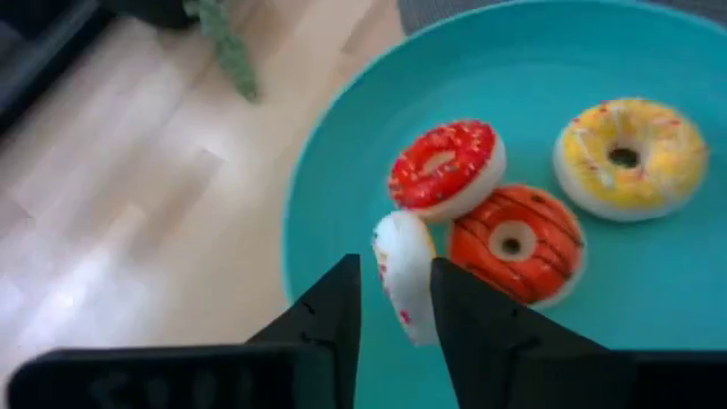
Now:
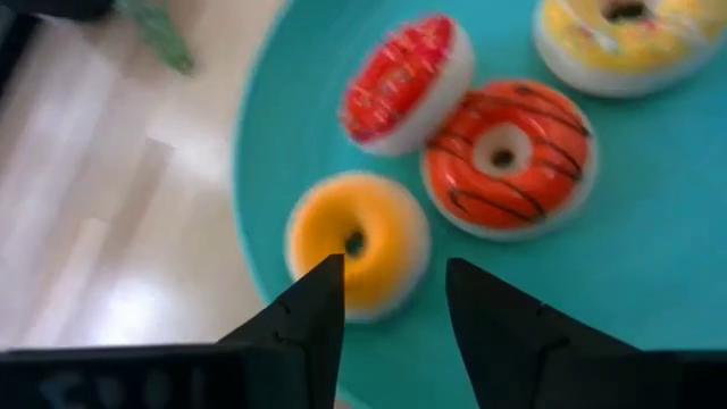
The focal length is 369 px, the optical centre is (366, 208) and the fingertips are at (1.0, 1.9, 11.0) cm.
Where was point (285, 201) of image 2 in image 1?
[324, 232]
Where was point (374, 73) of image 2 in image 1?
[422, 151]
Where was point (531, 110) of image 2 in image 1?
[540, 216]
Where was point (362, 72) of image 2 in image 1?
[413, 146]
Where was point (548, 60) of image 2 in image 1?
[560, 179]
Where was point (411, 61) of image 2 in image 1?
[456, 154]
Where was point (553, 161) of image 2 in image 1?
[550, 259]
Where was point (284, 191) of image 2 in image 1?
[325, 222]
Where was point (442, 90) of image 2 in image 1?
[476, 186]
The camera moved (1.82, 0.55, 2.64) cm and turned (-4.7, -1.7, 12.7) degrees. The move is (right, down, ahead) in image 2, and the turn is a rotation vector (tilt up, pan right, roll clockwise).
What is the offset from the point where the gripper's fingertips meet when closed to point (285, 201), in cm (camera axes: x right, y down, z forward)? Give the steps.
Same point in image 1: (324, 232)
Lens distortion: small
With the camera's turn undone = (324, 232) rotated by (4.7, 1.7, -12.7) degrees = (338, 209)
Shift in x = 338 - 285 = 53 px
Pixels from centre = 338 - 366 = -28 px
Depth = (focal length * move right - pixels from centre * move ahead) / shift = (369 * 1.82 - (-28) * 2.64) / 53 = (671.58 - (-73.92)) / 53 = 745.5 / 53 = 14.1 cm
Right of the camera = (x - centre x) * depth / focal length = (285 - 366) * 14.1 / 369 = -3.1 cm
Down from the camera = (y - centre y) * depth / focal length = (201 - 208) * 14.1 / 369 = -0.3 cm
Offset = (right, down, depth) - fingertips = (-3.1, -0.3, 14.1) - (1.0, 1.9, 11.0) = (-4.1, -2.2, 3.1) cm
Between the fingers? no
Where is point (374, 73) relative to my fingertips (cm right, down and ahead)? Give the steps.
Same point in image 1: (422, 151)
Lens distortion: small
With the camera's turn undone = (422, 151) rotated by (4.7, 1.7, -12.7) degrees = (417, 107)
Shift in x = 417 - 374 = 43 px
Pixels from centre = 417 - 366 = 51 px
Depth = (focal length * move right - pixels from centre * move ahead) / shift = (369 * 1.82 - 51 * 2.64) / 43 = (671.58 - 134.64) / 43 = 536.94 / 43 = 12.5 cm
Right of the camera = (x - centre x) * depth / focal length = (374 - 366) * 12.5 / 369 = 0.3 cm
Down from the camera = (y - centre y) * depth / focal length = (73 - 208) * 12.5 / 369 = -4.6 cm
Offset = (right, down, depth) - fingertips = (0.3, -4.6, 12.5) - (1.0, 1.9, 11.0) = (-0.7, -6.5, 1.5) cm
Between the fingers? no
